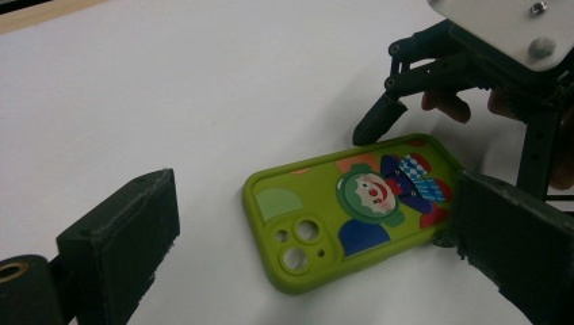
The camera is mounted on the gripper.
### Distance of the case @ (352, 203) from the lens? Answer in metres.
About 0.180 m.

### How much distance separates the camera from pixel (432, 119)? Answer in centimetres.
25.6 cm or so.

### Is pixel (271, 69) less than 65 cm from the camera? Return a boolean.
true

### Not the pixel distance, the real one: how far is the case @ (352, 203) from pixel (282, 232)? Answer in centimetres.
The distance is about 4.7 cm.

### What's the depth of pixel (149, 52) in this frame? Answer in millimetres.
Close to 284 mm.

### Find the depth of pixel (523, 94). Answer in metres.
That's 0.142 m.

